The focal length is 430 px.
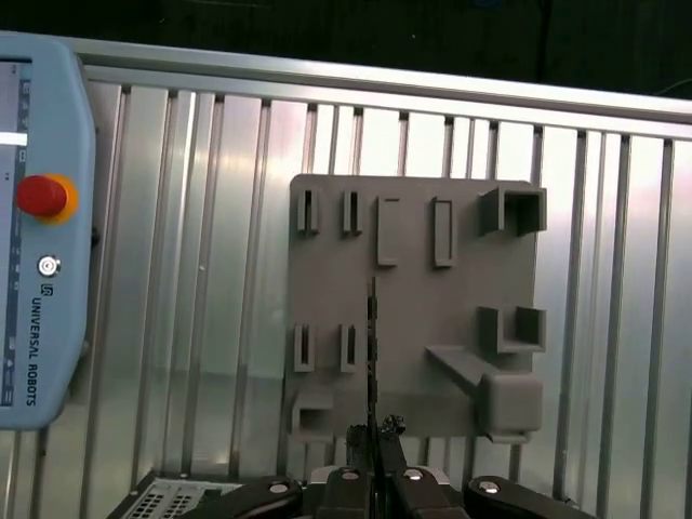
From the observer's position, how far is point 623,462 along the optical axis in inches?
14.51

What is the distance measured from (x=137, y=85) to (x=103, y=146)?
5.9cm

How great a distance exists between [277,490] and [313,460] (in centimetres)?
27.7

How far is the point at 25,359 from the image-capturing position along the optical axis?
0.31 metres

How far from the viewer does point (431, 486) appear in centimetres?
10.7

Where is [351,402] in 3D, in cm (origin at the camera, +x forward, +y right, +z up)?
(35.3, 0.6, -11.3)

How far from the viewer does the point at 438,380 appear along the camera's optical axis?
35.7 centimetres

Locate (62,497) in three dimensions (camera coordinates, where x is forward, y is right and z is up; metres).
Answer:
(0.348, -0.232, -0.191)

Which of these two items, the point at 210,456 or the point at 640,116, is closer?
the point at 210,456

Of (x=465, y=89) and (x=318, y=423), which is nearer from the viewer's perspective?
(x=318, y=423)

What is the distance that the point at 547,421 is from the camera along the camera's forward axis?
36.7 cm

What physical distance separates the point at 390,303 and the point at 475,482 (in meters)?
0.25

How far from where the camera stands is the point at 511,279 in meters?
0.36

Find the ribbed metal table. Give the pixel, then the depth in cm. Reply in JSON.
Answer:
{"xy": [216, 270], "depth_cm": 35.8}

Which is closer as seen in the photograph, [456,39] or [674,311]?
[674,311]

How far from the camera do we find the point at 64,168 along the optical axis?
0.31 metres

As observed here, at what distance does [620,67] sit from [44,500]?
1.52 meters

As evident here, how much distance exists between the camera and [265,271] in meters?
0.36

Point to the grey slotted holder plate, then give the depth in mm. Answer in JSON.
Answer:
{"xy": [433, 314], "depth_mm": 357}

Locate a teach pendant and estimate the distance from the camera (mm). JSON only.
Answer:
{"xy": [34, 237], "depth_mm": 312}
